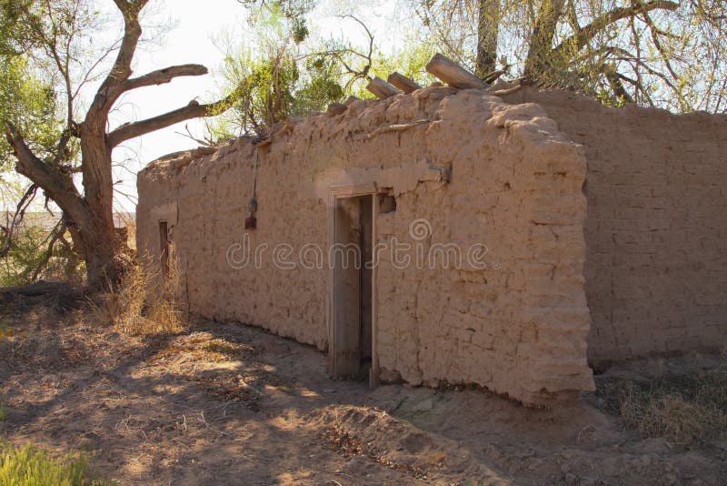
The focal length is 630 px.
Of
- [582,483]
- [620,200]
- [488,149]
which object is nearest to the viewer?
[582,483]

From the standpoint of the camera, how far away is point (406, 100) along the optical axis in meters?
5.17

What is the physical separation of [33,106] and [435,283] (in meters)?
10.4

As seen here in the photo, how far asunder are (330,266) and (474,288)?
76.8 inches

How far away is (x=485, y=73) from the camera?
9.54 m

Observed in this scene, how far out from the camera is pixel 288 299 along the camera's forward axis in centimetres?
692

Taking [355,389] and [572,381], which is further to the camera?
[355,389]

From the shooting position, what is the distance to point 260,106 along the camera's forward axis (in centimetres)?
1304

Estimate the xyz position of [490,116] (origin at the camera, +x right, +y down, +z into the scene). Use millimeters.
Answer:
(880, -880, 4391)

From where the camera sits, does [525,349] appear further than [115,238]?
No

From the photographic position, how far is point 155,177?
10461 mm

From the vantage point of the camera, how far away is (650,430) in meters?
3.92

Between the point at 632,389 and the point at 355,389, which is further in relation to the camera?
the point at 355,389

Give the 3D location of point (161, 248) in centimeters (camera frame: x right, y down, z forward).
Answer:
(-333, 10, 1041)

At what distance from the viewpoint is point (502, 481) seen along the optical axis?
3455 mm

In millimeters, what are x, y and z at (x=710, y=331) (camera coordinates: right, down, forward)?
(3133, 801, 5719)

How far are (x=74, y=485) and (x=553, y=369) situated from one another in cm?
276

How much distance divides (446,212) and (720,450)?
225cm

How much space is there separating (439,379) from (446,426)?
1.54ft

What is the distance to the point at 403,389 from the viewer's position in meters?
5.07

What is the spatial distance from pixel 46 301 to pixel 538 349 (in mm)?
9494

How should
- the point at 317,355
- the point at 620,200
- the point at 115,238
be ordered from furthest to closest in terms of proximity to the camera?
the point at 115,238 > the point at 317,355 > the point at 620,200

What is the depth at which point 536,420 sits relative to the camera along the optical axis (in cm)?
400
